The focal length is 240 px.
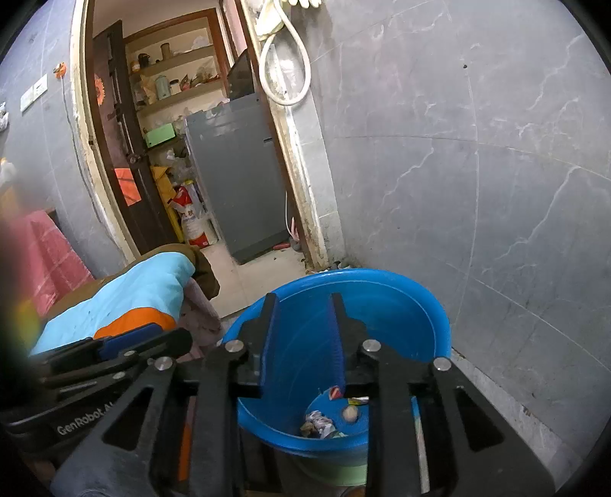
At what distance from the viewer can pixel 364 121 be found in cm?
56.3

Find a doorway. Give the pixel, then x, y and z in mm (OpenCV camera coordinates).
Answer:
(183, 172), at (-858, -519, 1510)

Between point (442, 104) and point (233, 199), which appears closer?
point (442, 104)

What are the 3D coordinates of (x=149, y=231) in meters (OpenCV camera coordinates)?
(-1.028, -0.082, 1.348)

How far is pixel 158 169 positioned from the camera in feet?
4.50

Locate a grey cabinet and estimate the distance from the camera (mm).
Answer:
(237,184), 1118 mm

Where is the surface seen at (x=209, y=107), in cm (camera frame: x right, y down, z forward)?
(-78.9, -117.0, 166.3)

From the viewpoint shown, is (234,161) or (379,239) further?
(234,161)

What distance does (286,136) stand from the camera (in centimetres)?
78.8

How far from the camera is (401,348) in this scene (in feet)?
0.99

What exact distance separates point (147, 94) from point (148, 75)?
20.3 cm

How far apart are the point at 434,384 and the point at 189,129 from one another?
3.874ft

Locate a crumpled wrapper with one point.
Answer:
[319, 421]

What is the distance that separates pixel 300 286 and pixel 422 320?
0.19 meters

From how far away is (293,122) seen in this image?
760 millimetres

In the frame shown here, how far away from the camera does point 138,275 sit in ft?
0.79

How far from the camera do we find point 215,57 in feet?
4.80

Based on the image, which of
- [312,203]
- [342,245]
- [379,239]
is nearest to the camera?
[379,239]

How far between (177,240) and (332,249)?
1154 millimetres

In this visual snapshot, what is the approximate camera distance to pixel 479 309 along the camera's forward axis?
0.42 m
